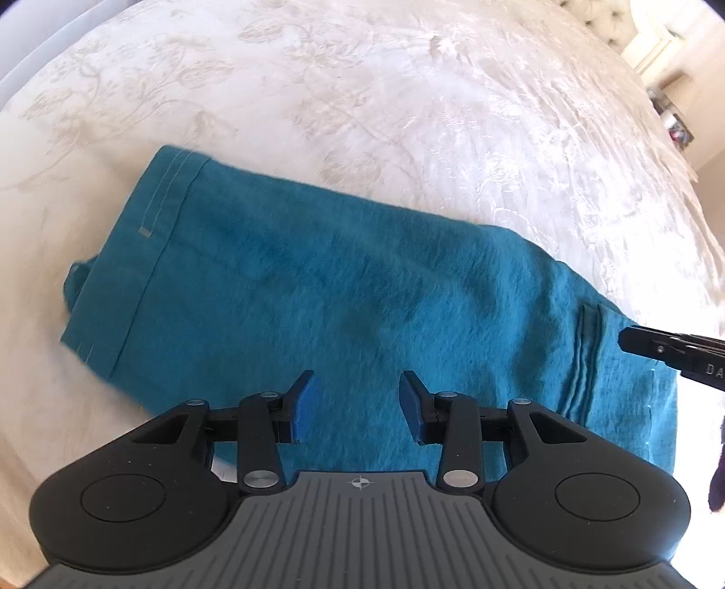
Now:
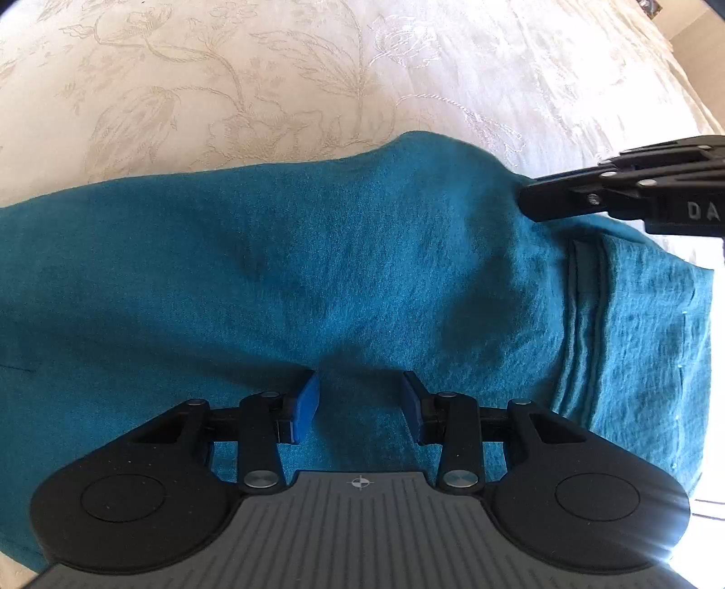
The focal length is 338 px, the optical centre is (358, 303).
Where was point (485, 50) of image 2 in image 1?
[544, 186]
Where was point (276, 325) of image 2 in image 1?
[441, 302]
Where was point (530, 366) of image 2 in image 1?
[551, 361]
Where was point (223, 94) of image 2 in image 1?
[410, 176]
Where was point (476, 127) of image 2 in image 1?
[533, 234]
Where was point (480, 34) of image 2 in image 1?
[543, 173]
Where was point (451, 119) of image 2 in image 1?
[521, 227]
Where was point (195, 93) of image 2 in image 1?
[393, 169]
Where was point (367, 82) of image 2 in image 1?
[482, 195]
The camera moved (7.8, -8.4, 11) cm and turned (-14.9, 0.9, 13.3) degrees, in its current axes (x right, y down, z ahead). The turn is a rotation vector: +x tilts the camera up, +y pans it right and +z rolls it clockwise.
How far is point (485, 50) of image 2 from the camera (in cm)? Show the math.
Same point in image 1: (544, 186)
Lens distortion: too large to triangulate
Depth by eye ~ 19.5 cm
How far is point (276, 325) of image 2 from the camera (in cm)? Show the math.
Same point in image 1: (441, 302)
Lens distortion: small
With the camera's turn undone = (441, 302) rotated by (14.9, -0.9, -13.3) degrees = (426, 193)
Parallax in x = 426 - 276 = 150 px
Pixels from centre = 426 - 358 = 68 px
Depth = (focal length * move right - pixels from centre * move ahead) / parallax = (338 * 7.8 - 68 * 11) / 150 = (2636.4 - 748) / 150 = 1888.4 / 150 = 12.6 cm
